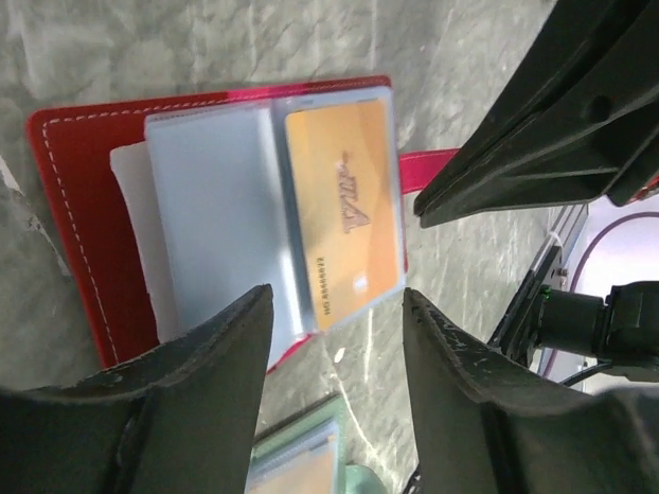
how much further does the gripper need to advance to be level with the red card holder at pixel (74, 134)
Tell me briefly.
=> Looks like 1.3 centimeters.
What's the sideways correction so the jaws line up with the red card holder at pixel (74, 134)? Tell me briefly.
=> Estimate: 6.6 centimeters left.
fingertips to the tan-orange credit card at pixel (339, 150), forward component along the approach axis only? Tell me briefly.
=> 6.0 centimeters from the fingertips.
